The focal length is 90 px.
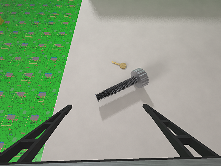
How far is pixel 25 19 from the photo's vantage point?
1.460 meters

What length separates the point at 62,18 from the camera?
146.6 cm

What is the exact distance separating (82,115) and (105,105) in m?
0.059

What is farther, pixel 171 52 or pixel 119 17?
pixel 119 17

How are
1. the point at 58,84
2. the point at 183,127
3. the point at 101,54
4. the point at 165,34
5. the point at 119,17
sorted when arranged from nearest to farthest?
the point at 183,127 < the point at 101,54 < the point at 165,34 < the point at 119,17 < the point at 58,84

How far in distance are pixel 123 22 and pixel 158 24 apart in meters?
0.131

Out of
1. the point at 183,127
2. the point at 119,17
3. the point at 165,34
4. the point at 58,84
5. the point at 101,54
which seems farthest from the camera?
the point at 58,84

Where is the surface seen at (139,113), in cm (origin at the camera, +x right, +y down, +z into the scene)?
(6.9, 7.2, 21.6)

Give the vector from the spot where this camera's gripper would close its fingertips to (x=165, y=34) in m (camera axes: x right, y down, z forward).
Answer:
(0.197, -0.201, 0.197)

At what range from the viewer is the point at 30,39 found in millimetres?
1286

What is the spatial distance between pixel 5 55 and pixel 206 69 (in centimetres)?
190.3

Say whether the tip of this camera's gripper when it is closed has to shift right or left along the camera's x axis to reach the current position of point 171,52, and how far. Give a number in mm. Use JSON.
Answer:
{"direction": "right", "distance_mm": 199}

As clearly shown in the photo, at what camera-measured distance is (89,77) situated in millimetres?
253

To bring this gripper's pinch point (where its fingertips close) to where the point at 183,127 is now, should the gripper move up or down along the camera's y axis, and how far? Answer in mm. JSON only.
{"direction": "down", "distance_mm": 69}

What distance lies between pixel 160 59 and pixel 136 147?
0.247 meters

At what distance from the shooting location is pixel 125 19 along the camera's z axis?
0.351 m

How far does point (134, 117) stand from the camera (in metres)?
0.212

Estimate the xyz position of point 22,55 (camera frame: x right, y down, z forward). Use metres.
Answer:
(-1.143, -0.357, 1.173)

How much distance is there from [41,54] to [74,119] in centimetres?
135.1

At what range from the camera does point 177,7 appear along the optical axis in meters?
0.383

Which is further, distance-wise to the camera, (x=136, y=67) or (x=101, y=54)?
(x=101, y=54)

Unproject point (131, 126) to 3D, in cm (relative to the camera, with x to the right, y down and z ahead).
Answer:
(4.8, 9.9, 20.4)

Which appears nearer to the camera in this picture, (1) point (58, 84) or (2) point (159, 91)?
(2) point (159, 91)

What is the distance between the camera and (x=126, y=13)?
1.204 ft

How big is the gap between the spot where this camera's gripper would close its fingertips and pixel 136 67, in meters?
0.180

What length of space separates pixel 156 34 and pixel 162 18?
3.75 inches

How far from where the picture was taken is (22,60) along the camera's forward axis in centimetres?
114.3
